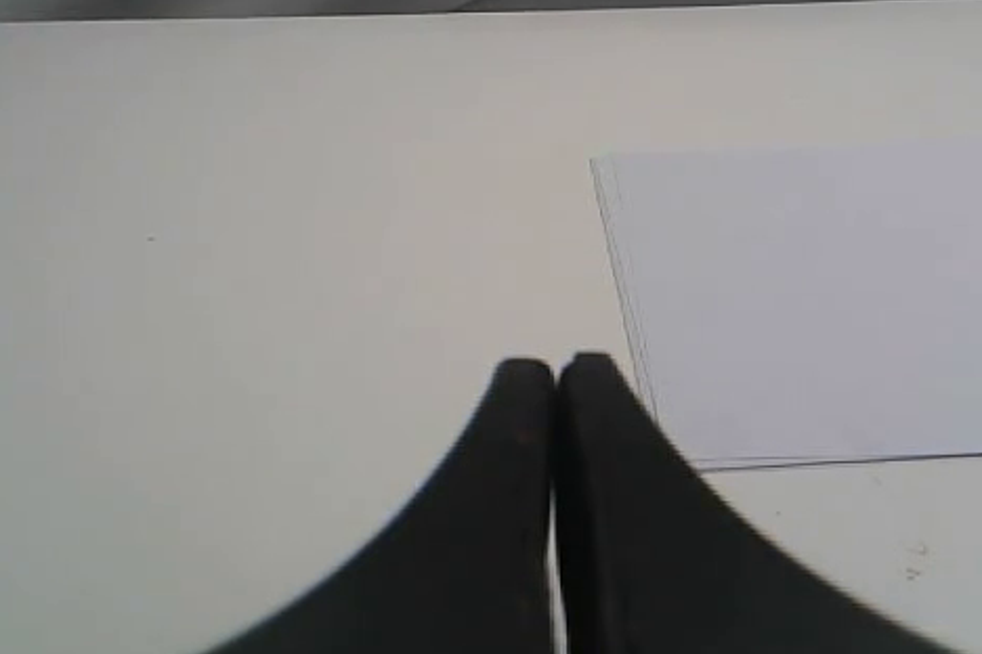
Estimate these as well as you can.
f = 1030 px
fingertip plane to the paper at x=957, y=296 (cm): 28.7
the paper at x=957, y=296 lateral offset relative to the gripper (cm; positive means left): -16.8
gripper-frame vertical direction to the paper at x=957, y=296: down
